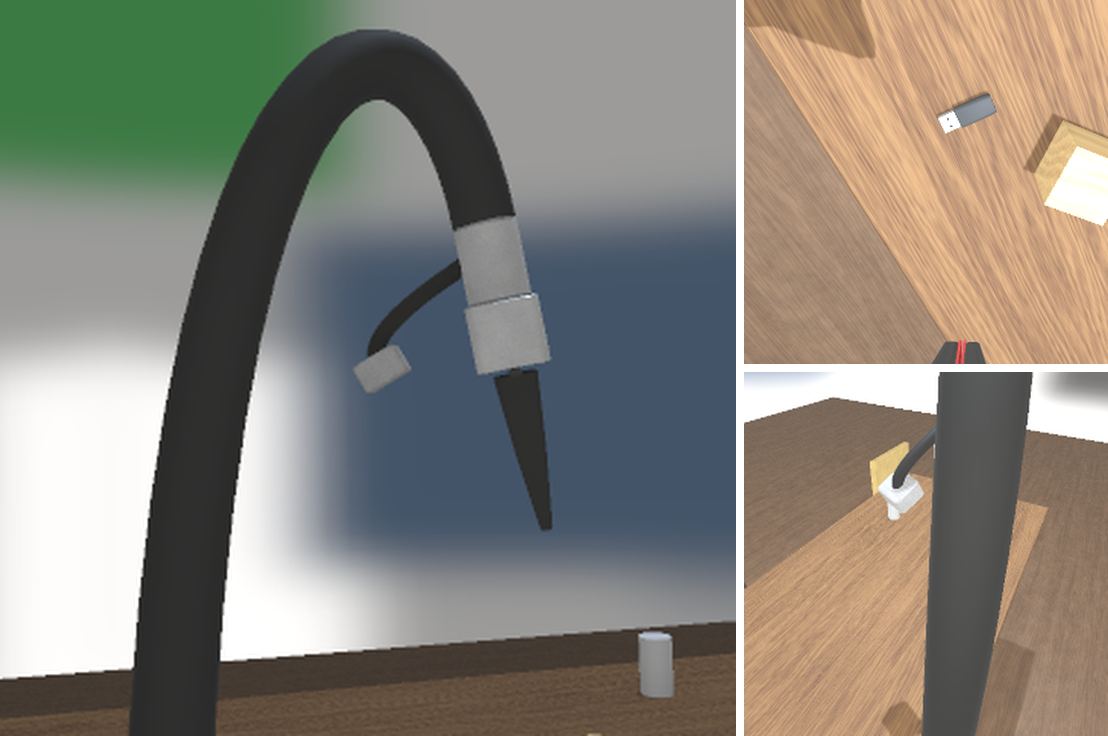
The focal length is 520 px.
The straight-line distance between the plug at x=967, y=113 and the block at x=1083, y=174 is 8.8 centimetres.
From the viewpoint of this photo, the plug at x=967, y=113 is 35.1 centimetres away.
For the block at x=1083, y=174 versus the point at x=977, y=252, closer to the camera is the block at x=1083, y=174.
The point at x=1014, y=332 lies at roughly 45.1 centimetres from the camera.
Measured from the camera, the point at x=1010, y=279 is 42.4 centimetres away.
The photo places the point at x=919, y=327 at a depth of 164.3 centimetres.
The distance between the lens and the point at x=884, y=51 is 34.2 centimetres.
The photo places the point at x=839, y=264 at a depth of 153.8 centimetres.
